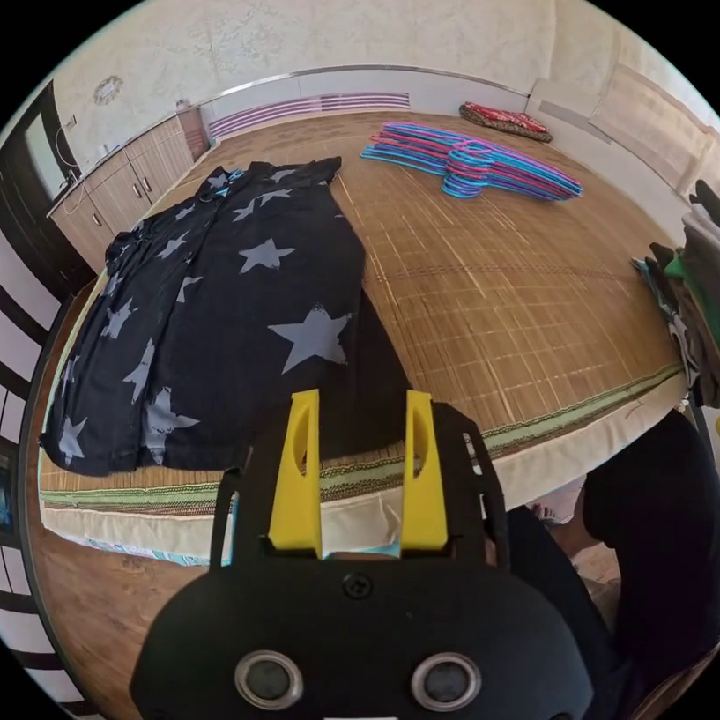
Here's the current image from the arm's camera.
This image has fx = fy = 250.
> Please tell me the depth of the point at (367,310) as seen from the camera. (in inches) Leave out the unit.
11.4
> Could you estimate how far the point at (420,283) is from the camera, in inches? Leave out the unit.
12.4
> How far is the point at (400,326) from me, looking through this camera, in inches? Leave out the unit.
10.9
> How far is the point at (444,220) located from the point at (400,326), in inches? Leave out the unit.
11.2
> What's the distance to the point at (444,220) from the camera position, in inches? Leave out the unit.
16.2
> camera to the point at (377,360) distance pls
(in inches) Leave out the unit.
9.9
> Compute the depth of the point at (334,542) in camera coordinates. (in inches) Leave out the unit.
6.6
